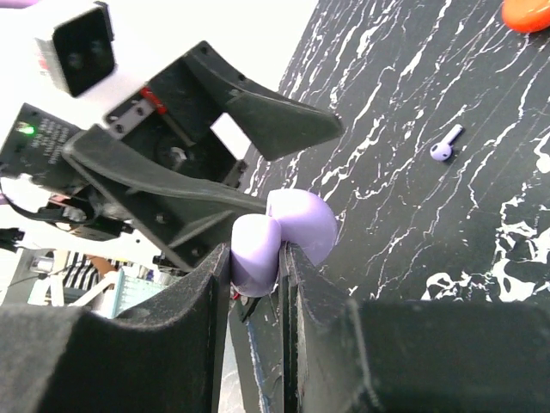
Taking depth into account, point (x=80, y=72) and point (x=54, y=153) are seven centimetres apart.
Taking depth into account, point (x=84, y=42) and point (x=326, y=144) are thirty-three centimetres apart.
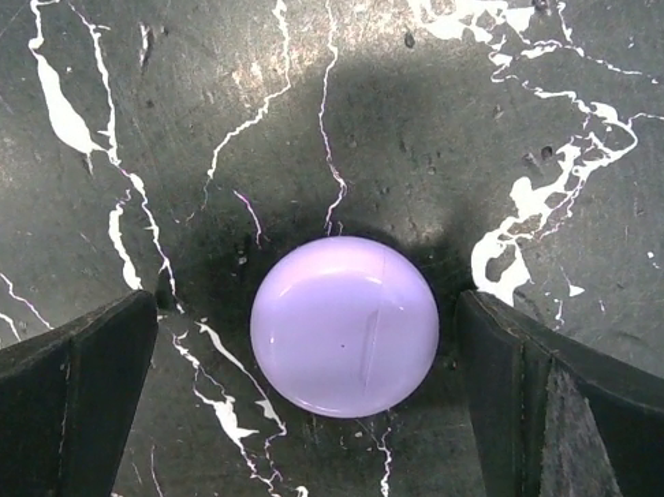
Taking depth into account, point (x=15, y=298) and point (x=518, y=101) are fifteen centimetres apart.
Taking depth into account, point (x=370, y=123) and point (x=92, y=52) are seven centimetres apart.
